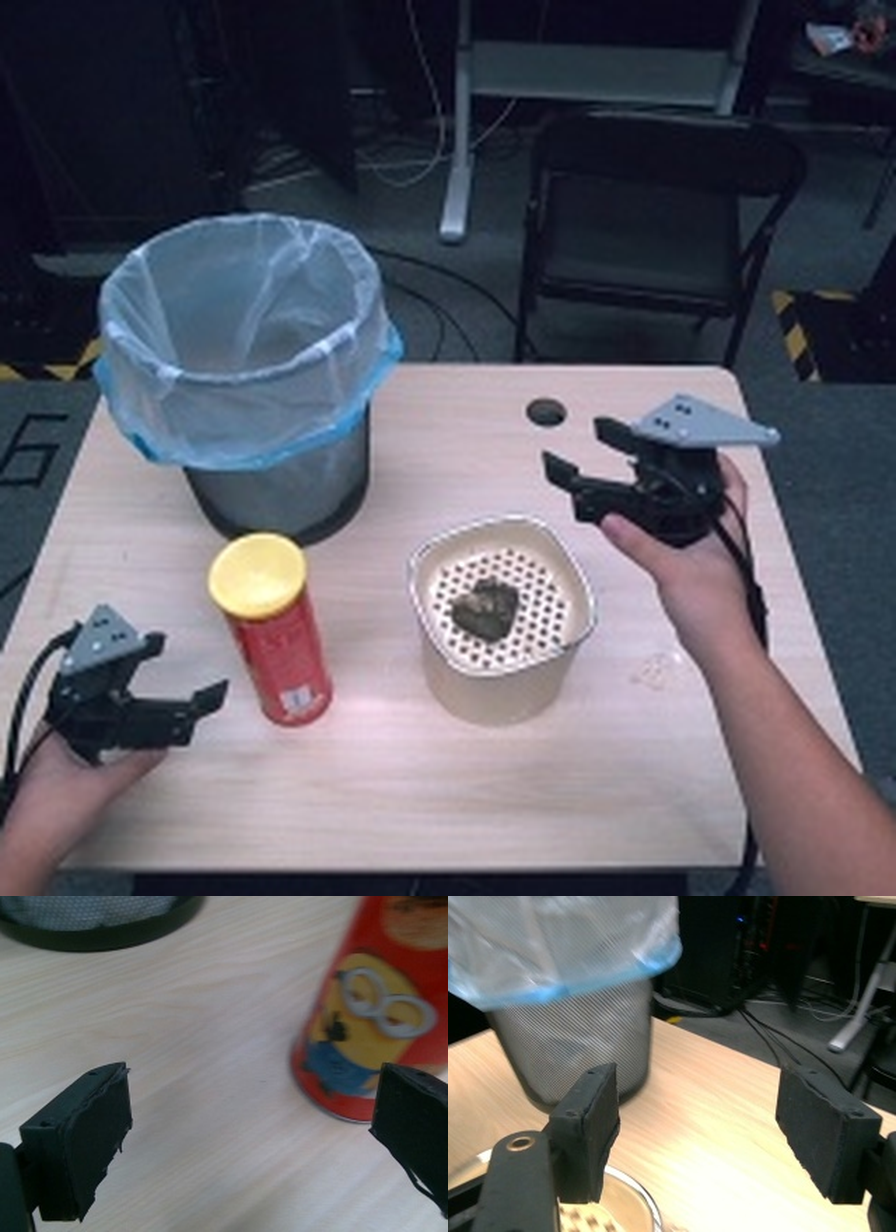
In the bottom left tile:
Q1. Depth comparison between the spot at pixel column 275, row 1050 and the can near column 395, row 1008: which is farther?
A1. spot at pixel column 275, row 1050

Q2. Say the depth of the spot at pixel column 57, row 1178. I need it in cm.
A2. 6.1

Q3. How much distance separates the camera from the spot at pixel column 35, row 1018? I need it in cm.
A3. 18.0

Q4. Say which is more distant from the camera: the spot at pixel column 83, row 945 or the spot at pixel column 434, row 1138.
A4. spot at pixel column 83, row 945

